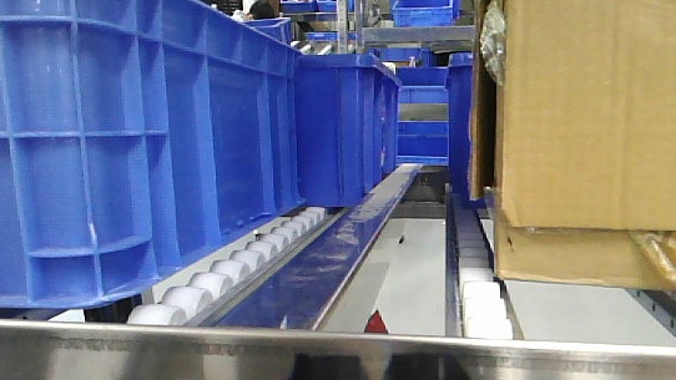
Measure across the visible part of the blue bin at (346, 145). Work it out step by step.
True size ≈ 16.3 cm
Edges: (346, 55), (346, 204)
Size in the image = 204 - 55 = 149 px
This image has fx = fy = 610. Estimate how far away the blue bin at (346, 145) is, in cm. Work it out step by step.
Distance from the camera = focal length × true size / size in the image = 610 × 16.3 / 149 = 66.7 cm
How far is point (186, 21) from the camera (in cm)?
36.4
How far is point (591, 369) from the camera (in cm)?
20.2
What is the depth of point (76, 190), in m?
0.285
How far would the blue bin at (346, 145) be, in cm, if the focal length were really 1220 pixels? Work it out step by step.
Distance from the camera = focal length × true size / size in the image = 1220 × 16.3 / 149 = 133.5 cm
